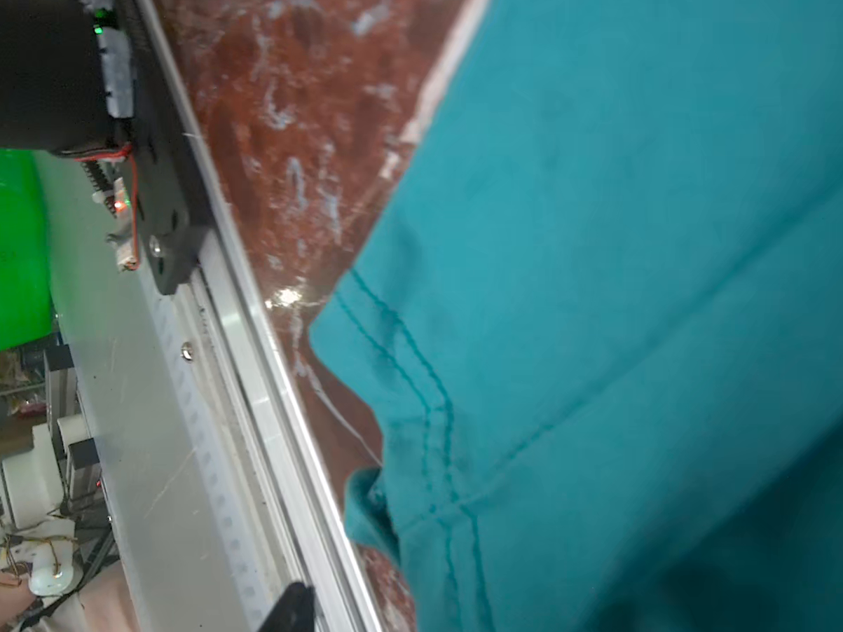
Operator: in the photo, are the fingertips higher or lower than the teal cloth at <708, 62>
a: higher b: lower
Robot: b
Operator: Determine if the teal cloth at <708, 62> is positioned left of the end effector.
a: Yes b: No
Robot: b
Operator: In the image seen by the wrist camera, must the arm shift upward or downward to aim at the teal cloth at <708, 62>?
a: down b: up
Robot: b
